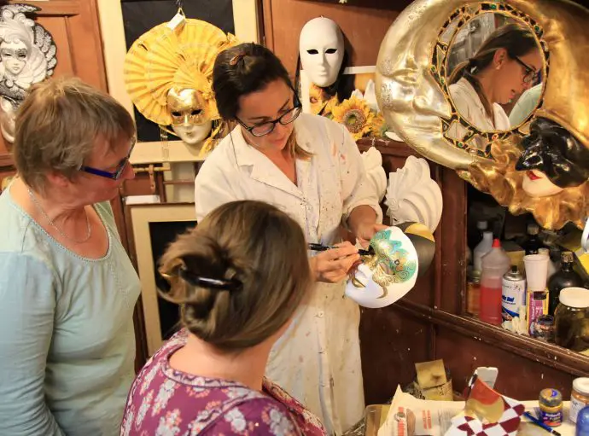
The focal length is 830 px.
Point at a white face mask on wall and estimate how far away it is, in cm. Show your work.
Pixel: (321, 50)
Endpoints: (320, 17), (323, 87)
Size in the image = √((323 − 320)² + (87 − 17)²) = 70 px
Actual size ≈ 21.1 cm
Depth = focal length × actual size / size in the image = 830 × 21.1 / 70 = 250.2 cm
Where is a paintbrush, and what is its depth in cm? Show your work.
Pixel: (331, 247)
Endpoints: (309, 246), (373, 252)
Size in the image = √((373 − 309)² + (252 − 246)²) = 64 px
Actual size ≈ 15.0 cm
Depth = focal length × actual size / size in the image = 830 × 15.0 / 64 = 194.5 cm
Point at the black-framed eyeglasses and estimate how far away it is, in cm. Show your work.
Pixel: (272, 124)
Endpoints: (248, 131), (302, 107)
Size in the image = √((302 − 248)² + (131 − 107)²) = 59 px
Actual size ≈ 13.6 cm
Depth = focal length × actual size / size in the image = 830 × 13.6 / 59 = 191.3 cm
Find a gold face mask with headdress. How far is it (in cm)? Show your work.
Pixel: (177, 77)
Endpoints: (175, 17), (185, 142)
Size in the image = √((185 − 175)² + (142 − 17)²) = 125 px
Actual size ≈ 42.8 cm
Depth = focal length × actual size / size in the image = 830 × 42.8 / 125 = 284.2 cm
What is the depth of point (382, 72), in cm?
210.2
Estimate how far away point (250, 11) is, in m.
2.795
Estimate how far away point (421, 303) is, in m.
2.355
